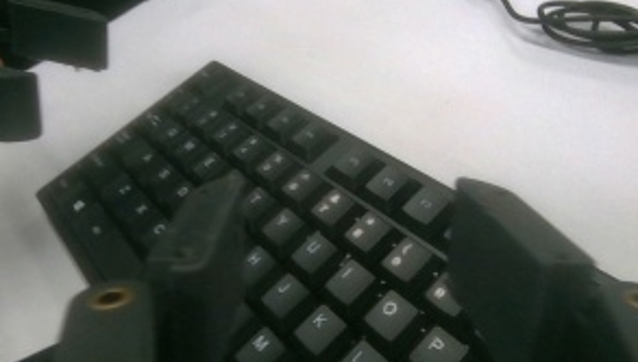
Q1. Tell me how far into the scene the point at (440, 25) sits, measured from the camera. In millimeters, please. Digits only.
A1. 291

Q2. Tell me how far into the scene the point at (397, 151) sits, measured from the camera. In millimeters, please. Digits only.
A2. 230

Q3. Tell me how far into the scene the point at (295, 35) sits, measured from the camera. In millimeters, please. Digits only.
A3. 321

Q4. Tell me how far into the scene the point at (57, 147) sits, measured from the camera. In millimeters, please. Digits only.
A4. 299

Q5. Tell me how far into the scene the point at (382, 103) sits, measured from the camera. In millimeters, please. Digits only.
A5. 255

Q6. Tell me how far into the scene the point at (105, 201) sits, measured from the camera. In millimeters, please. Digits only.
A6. 227

